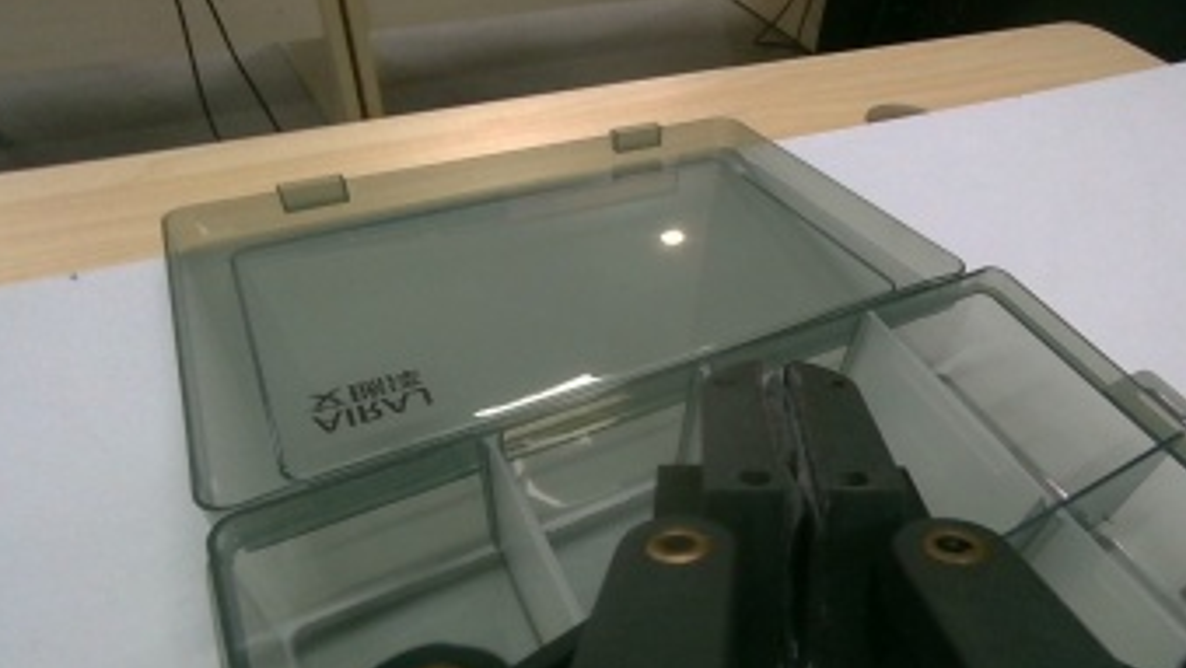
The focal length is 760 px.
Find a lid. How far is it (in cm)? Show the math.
Pixel: (407, 302)
Opposite edges: (179, 366), (823, 176)
Apparent size = sqrt((823 - 179)^2 + (366 - 176)^2) = 671 px
True size: about 20.5 cm
Distance = focal length * true size / apparent size = 760 * 20.5 / 671 = 23.2 cm
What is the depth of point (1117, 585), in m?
0.148
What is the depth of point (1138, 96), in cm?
40.6
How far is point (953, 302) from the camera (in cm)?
21.4
